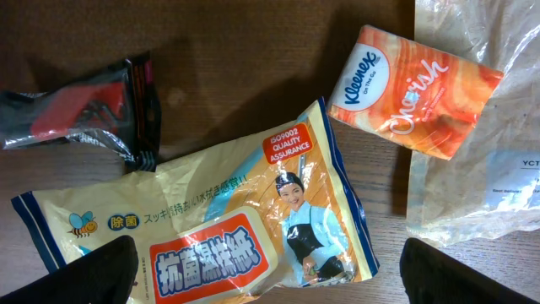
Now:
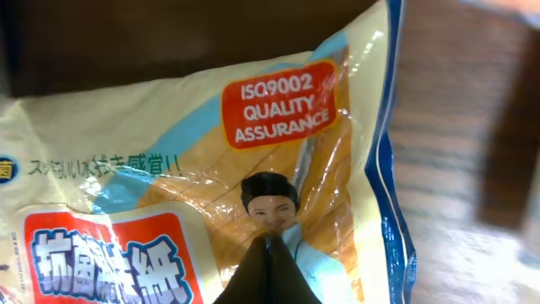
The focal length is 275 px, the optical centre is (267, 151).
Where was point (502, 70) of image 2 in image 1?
[392, 149]
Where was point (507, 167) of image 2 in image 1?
[399, 187]
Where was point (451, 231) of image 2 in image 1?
[382, 219]
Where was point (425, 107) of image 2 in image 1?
[365, 163]
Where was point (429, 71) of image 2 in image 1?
[365, 148]
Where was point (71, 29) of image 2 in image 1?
[181, 122]
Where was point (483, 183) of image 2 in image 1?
[391, 195]
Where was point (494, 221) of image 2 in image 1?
[398, 212]
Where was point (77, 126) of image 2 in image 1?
[183, 175]
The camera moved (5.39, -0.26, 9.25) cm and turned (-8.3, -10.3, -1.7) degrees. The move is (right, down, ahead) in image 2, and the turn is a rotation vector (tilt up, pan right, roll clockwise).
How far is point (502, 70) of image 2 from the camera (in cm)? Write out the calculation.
Same point in image 1: (392, 149)
Lens distortion: small
Without the rotation = (392, 149) rotated by (8.3, 10.3, 1.7) degrees = (460, 111)
Parallax in x = 460 - 502 = -42 px
Pixels from centre = 460 - 267 = 193 px
Depth = (focal length * move right - pixels from centre * move ahead) / parallax = (275 * 5.39 - 193 * 9.25) / (-42) = (1482.25 - 1785.25) / (-42) = -303 / (-42) = 7.2 cm
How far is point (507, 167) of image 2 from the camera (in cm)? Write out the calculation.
Same point in image 1: (399, 187)
Lens distortion: small
Without the rotation = (399, 187) rotated by (8.3, 10.3, 1.7) degrees = (464, 154)
Parallax in x = 464 - 507 = -43 px
Pixels from centre = 464 - 267 = 197 px
Depth = (focal length * move right - pixels from centre * move ahead) / parallax = (275 * 5.39 - 197 * 9.25) / (-43) = (1482.25 - 1822.25) / (-43) = -340 / (-43) = 7.9 cm
